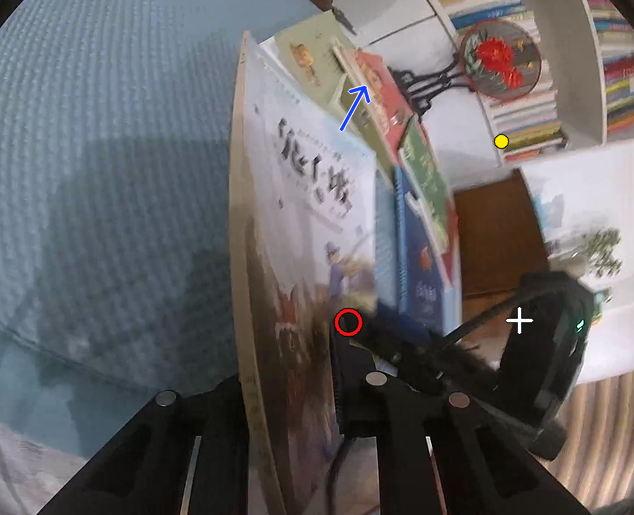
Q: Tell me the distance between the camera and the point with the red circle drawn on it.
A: About 14.4 cm from the camera.
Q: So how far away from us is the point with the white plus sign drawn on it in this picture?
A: Somewhere near 14.6 cm.
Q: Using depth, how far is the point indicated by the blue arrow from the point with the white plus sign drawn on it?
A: Roughly 28.3 cm.
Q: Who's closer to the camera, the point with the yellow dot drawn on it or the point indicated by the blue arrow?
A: I'd say the point indicated by the blue arrow.
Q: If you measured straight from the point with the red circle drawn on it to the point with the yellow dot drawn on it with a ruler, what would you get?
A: Looks like 77.6 cm.
